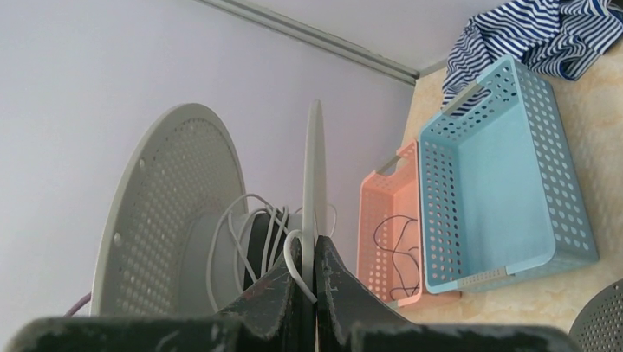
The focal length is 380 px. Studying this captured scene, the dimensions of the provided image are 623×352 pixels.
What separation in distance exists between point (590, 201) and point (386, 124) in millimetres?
566

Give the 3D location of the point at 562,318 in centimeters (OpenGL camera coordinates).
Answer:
(29.2, -16.6, -41.5)

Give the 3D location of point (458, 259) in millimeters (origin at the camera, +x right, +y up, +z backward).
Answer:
(229, -131, -570)

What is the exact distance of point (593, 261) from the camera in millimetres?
394

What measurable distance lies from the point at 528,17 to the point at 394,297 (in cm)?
54.2

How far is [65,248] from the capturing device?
73.4 cm

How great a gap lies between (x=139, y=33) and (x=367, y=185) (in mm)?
573

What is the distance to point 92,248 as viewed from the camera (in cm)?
74.8

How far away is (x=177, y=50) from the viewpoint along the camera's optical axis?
2.637ft

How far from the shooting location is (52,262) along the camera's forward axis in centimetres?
72.7

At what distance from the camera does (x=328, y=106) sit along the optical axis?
90.3 cm

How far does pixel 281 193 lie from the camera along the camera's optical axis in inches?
34.05

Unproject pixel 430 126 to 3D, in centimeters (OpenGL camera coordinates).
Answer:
(20.7, 8.6, -64.9)

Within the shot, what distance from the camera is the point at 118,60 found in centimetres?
77.0

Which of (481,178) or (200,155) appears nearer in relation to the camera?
(200,155)

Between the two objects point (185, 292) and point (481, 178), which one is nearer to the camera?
point (185, 292)

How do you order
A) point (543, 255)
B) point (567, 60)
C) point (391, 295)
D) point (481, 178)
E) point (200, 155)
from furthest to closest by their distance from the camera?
point (391, 295) > point (481, 178) > point (567, 60) > point (543, 255) > point (200, 155)

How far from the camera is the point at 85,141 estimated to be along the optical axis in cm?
74.8

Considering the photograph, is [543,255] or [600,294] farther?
[543,255]

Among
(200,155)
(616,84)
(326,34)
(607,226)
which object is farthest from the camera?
(326,34)

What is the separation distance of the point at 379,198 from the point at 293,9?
45.3 centimetres

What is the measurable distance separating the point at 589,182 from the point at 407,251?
1.194ft

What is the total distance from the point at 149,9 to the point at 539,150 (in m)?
0.768
